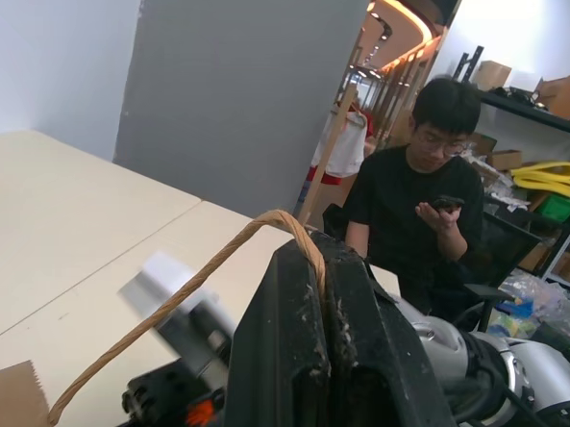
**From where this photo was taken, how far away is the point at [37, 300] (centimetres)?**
34.1 cm

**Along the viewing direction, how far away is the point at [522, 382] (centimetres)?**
27.2 cm

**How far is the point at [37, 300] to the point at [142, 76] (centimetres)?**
69.9 cm

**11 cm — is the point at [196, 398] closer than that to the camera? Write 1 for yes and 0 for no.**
0

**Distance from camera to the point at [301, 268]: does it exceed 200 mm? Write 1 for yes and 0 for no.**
0

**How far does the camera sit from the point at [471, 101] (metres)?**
0.899 m

